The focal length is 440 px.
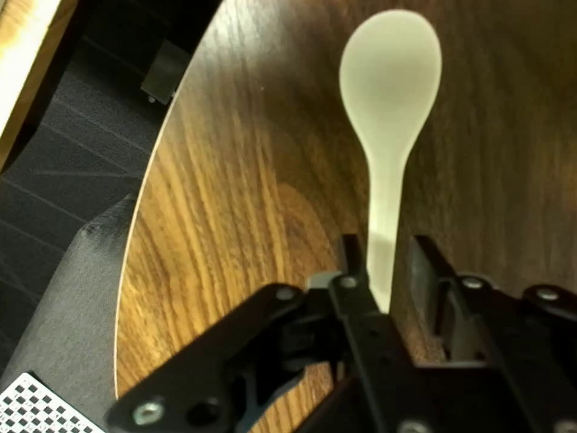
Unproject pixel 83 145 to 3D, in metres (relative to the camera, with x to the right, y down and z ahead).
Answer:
(-0.576, -0.200, 1.260)

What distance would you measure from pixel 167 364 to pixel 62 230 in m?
1.433

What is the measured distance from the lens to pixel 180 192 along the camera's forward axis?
0.620 ft

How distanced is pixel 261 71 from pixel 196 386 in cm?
12.2

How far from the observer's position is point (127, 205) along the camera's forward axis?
3.733 feet

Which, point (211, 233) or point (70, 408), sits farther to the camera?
point (70, 408)

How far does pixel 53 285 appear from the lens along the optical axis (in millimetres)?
1020

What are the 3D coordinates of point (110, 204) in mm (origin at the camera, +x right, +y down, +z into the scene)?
(-525, -36, 1324)

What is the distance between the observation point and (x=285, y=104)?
0.174 m

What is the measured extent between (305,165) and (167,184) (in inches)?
2.31

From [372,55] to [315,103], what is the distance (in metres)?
0.028

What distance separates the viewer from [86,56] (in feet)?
3.830

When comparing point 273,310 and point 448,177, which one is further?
point 448,177

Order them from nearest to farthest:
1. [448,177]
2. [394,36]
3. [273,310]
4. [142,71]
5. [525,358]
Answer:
[525,358] → [273,310] → [394,36] → [448,177] → [142,71]

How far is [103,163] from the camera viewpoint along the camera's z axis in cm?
127.9

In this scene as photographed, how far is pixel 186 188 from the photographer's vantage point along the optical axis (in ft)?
0.618

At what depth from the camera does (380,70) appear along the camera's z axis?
164mm

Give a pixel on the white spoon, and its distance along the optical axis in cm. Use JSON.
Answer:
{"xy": [390, 103], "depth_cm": 16.7}
